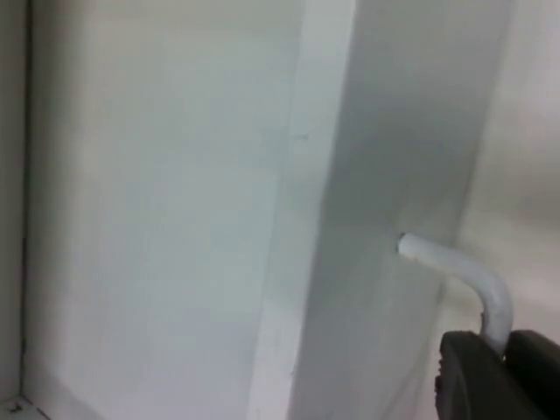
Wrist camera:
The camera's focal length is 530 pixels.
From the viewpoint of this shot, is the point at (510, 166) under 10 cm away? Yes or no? No.
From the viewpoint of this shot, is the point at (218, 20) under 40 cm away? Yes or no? Yes.
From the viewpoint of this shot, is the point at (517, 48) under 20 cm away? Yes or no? Yes.
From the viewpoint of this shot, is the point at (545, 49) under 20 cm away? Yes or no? Yes.
